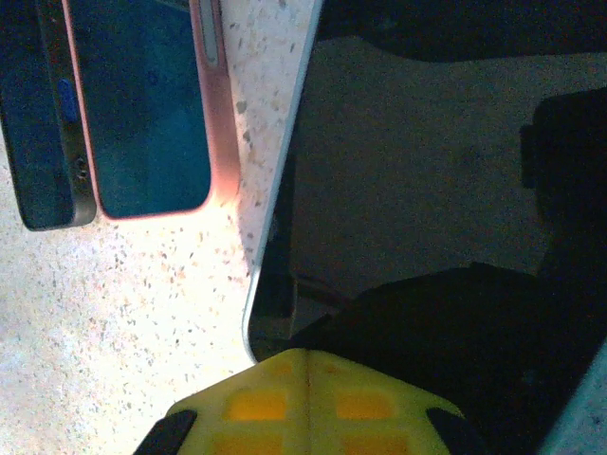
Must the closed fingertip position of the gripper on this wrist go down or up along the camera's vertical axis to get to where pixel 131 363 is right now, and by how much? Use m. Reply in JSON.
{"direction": "down", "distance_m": 0.026}

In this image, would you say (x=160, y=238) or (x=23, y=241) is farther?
(x=23, y=241)

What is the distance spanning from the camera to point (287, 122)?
9.2 cm

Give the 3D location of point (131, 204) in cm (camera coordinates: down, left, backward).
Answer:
(-1.0, 6.3, -13.4)

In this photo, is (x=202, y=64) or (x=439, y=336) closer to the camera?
(x=439, y=336)

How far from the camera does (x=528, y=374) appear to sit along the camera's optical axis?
0.072m

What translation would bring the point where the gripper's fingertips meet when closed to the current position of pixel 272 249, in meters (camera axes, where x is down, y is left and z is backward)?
(-0.030, 0.010, -0.005)

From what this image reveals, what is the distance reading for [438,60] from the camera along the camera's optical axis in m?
0.075

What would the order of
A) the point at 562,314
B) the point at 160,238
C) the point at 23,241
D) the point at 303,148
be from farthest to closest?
the point at 23,241 → the point at 160,238 → the point at 303,148 → the point at 562,314

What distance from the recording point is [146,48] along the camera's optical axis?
4.60 inches

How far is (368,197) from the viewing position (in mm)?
84

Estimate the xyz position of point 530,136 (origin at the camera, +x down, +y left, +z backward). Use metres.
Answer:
(-0.017, -0.041, -0.067)

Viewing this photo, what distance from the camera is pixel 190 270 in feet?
0.441

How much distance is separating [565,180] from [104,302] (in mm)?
185

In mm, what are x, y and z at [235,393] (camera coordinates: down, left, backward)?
(31, 13, -70)

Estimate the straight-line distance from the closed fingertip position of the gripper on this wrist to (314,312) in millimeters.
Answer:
14

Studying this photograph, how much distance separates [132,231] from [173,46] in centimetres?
7.8

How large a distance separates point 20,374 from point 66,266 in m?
0.134

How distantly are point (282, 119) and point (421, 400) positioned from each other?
76 mm

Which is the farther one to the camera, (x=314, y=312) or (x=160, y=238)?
(x=160, y=238)

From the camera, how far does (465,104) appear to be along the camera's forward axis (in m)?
0.073

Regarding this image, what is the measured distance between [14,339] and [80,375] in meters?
0.101

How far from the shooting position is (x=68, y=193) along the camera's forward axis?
16.1cm

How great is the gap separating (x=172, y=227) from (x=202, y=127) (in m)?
0.047

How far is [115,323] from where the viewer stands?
0.172 m

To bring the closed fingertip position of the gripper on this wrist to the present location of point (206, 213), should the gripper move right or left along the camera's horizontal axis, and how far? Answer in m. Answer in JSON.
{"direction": "left", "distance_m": 0.035}

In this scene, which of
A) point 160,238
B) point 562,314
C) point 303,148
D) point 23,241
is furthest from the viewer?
point 23,241
